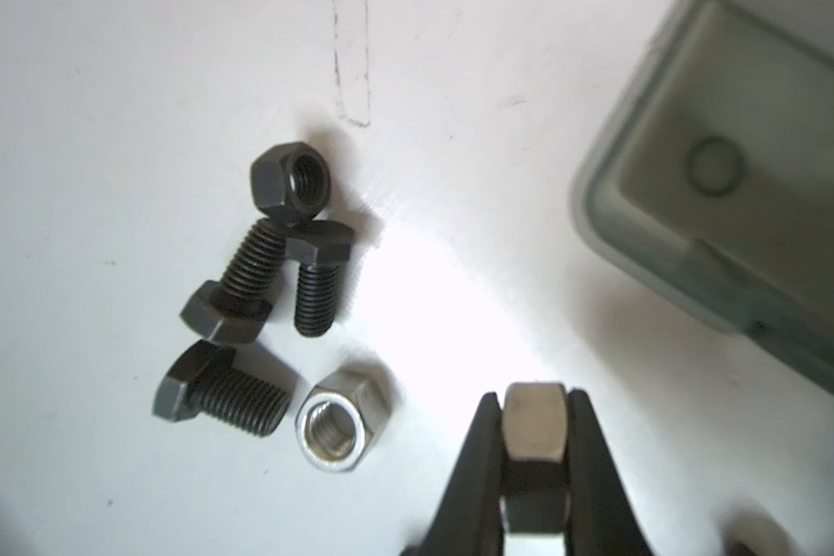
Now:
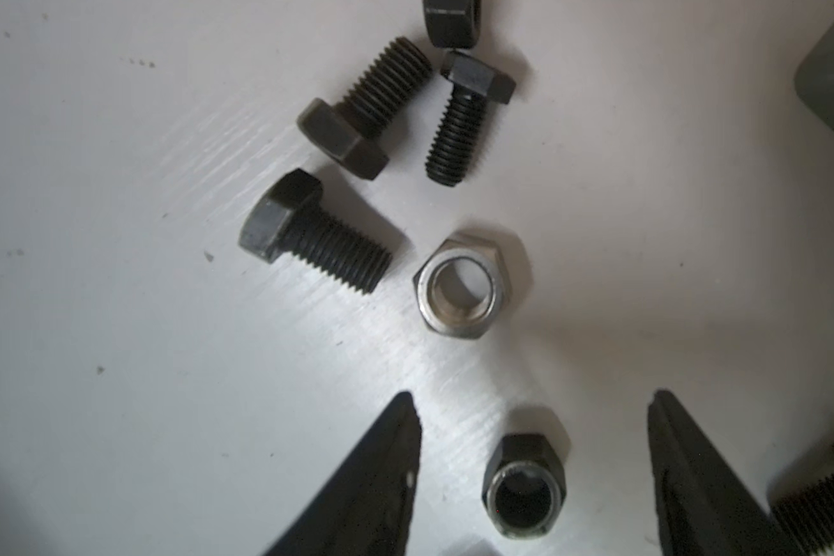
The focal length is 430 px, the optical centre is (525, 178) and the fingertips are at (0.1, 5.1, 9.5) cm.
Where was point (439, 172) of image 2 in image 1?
[304, 330]
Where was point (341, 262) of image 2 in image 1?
[236, 414]
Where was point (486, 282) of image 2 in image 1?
[353, 418]
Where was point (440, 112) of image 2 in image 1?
[296, 278]
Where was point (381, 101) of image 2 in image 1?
[245, 280]
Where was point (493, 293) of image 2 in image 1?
[359, 427]
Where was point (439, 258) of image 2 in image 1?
[310, 403]
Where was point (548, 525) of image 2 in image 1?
out of view
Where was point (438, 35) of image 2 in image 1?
[278, 218]
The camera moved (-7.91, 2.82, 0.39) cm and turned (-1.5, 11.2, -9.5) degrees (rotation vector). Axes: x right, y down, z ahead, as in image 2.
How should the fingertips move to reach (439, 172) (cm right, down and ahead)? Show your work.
In image 1: (304, 330)
Lens distortion: small
Corrected for the turn = (304, 330) rotated by (1.5, -11.2, 9.5) degrees = (161, 287)
Parallax in x = 161 − 439 = -278 px
Pixels from centre = 161 − 525 = -364 px
Depth = (focal length × move right − pixels from centre × move ahead) / parallax = (430 × (-7.91) − (-364) × 0.39) / (-278) = (-3401.3 − (-141.96)) / (-278) = -3259.34 / (-278) = 11.7 cm
Right of the camera = (x − centre x) × depth / focal length = (439 − 525) × 11.7 / 430 = -2.3 cm
Down from the camera = (y − centre y) × depth / focal length = (172 − 178) × 11.7 / 430 = -0.2 cm
Offset = (right, down, depth) − fingertips = (-2.3, -0.2, 11.7) − (0.1, 5.1, 9.5) = (-2.4, -5.3, 2.2) cm
Between the fingers? no
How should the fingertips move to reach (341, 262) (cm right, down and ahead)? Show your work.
In image 1: (236, 414)
Lens distortion: small
Corrected for the turn = (236, 414) rotated by (1.5, -11.2, 9.5) degrees = (56, 375)
Parallax in x = 56 − 341 = -285 px
Pixels from centre = 56 − 525 = -469 px
Depth = (focal length × move right − pixels from centre × move ahead) / parallax = (430 × (-7.91) − (-469) × 0.39) / (-285) = (-3401.3 − (-182.91)) / (-285) = -3218.39 / (-285) = 11.3 cm
Right of the camera = (x − centre x) × depth / focal length = (341 − 525) × 11.3 / 430 = -4.8 cm
Down from the camera = (y − centre y) × depth / focal length = (262 − 178) × 11.3 / 430 = 2.2 cm
Offset = (right, down, depth) − fingertips = (-4.8, 2.2, 11.3) − (0.1, 5.1, 9.5) = (-4.9, -2.9, 1.8) cm
Between the fingers? no
